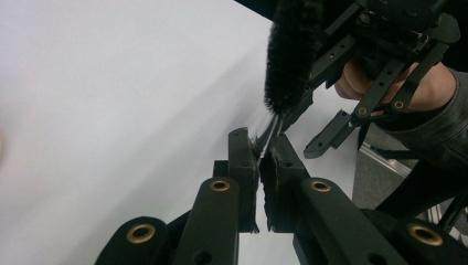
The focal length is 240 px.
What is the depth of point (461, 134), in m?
0.269
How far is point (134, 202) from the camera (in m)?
0.198
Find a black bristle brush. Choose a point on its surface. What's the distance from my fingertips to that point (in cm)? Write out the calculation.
Where the fingertips would meet: pixel (254, 148), depth ~ 11.4 cm
Black bristle brush: pixel (296, 38), depth ~ 6.3 cm
Forward = object depth - fingertip depth = 6.3 - 11.4 = -5.1 cm
Right of the fingertips ~ 0.7 cm
Down from the fingertips ~ -3.2 cm
Distance = sqrt(forward**2 + right**2 + down**2) = sqrt((-5.1)**2 + 0.7**2 + (-3.2)**2) = 6.1 cm
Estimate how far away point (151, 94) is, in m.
0.275
